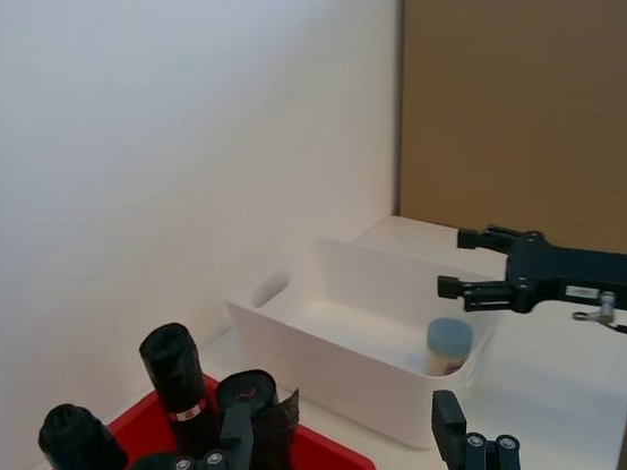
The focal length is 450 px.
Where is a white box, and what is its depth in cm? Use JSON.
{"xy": [335, 322], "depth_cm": 64.9}
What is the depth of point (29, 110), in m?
0.39
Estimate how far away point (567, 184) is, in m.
0.73
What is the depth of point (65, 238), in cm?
43.6
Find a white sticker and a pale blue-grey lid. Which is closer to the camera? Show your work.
White sticker: at (572, 291), depth: about 35.0 cm
Pale blue-grey lid: at (448, 334), depth: about 48.4 cm
Comparison: 35.0 < 48.4
Closer: white sticker
